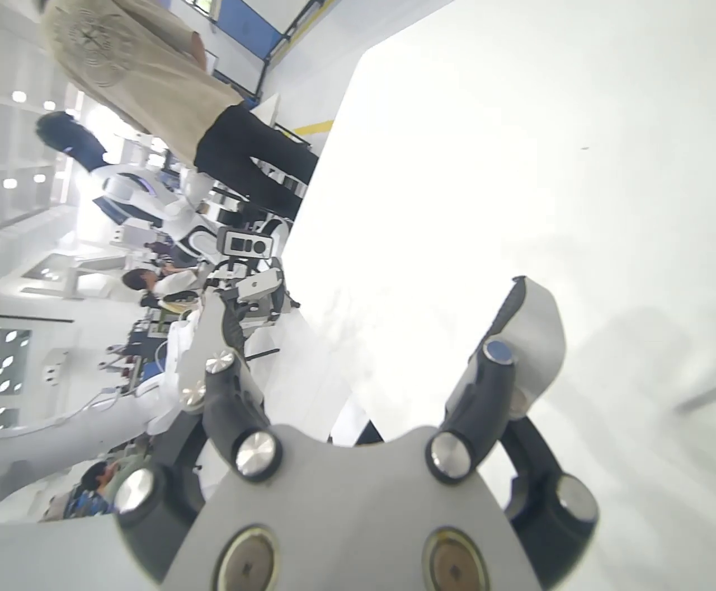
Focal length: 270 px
more distant: the point at (612, 139) or the point at (112, 407): point at (112, 407)
distance between the point at (231, 260) and the point at (112, 407) (mm): 461
the point at (503, 172) behind the point at (262, 428) (depth) (mm): 201
camera depth of the point at (231, 260) (mm): 324
the point at (338, 193) depth (from camera) (mm): 531
3D distance between the point at (503, 172) and the point at (338, 193) (mm): 337
the point at (612, 139) to the point at (262, 428) straight line (mm): 308
distance from camera to the point at (401, 261) (mm): 356
